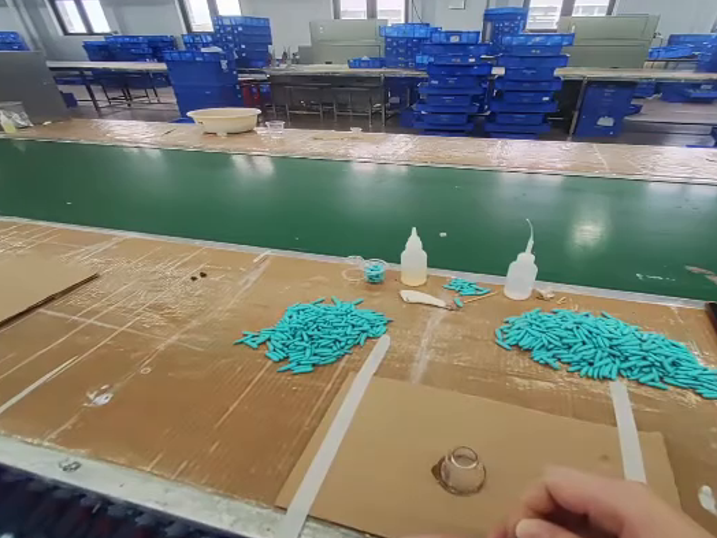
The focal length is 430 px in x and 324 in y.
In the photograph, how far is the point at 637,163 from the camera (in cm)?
112.8

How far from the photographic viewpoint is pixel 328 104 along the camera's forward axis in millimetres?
4612

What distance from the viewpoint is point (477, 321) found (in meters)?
0.54

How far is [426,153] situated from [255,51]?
4.41 meters

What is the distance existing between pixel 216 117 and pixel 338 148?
1.864 feet

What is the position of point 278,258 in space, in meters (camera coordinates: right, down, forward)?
(-0.126, -0.022, 0.700)

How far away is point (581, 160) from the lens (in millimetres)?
1158

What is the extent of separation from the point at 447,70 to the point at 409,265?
371.3 centimetres

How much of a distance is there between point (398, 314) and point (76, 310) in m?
0.43

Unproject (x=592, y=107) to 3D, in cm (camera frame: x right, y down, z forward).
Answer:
(224.9, -203.0, 375.1)

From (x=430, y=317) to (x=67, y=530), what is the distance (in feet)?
1.79

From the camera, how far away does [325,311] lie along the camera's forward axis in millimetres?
554

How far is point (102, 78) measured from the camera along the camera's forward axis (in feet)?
22.21

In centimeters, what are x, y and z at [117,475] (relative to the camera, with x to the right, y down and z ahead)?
(-19.8, 22.4, 40.1)

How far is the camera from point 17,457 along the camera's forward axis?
1.411ft

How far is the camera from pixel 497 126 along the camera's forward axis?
3544mm

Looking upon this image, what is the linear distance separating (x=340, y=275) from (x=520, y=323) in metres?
0.26

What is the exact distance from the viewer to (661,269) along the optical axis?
63.1cm
